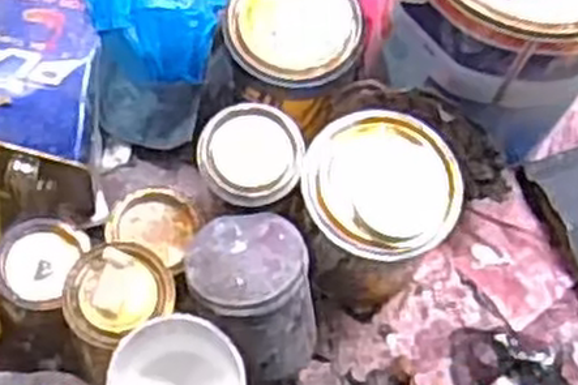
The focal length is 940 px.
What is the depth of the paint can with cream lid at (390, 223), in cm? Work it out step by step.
Opposite edges: (370, 109), (370, 315)
Real span ≈ 15.0 cm
Apparent span = 315 - 109 = 206 px
Depth = focal length · real span / apparent span = 940 · 15.0 / 206 = 68.4 cm
